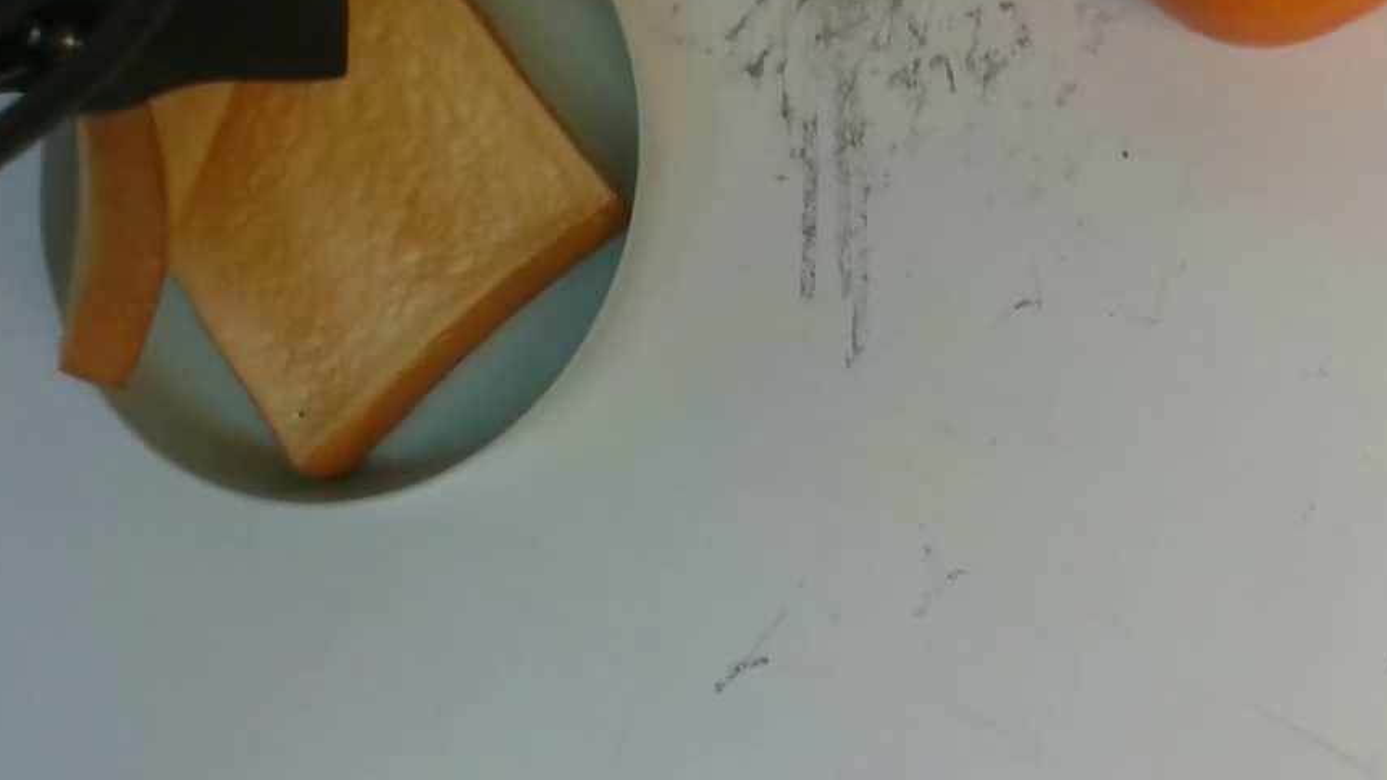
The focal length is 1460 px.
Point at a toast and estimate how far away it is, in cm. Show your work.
Pixel: (396, 201)
Edge pixels: (216, 344), (520, 73)
Size in the image = √((520 − 216)² + (344 − 73)²) = 407 px
Physical size ≈ 10.9 cm
Depth = focal length × physical size / size in the image = 1460 × 10.9 / 407 = 39.1 cm
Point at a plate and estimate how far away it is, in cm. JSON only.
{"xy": [189, 410], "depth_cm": 41.7}
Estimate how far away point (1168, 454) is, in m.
0.365
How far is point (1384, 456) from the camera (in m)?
0.353
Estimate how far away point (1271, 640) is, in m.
0.357
